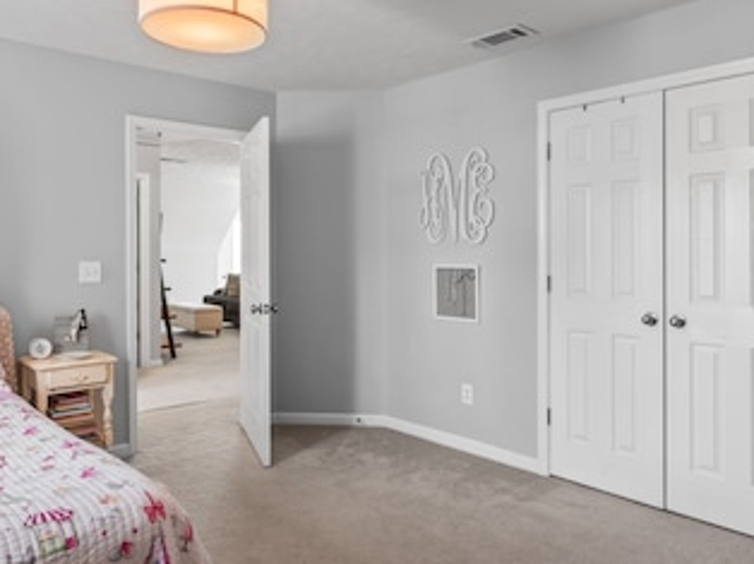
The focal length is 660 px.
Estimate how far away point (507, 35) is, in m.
3.670
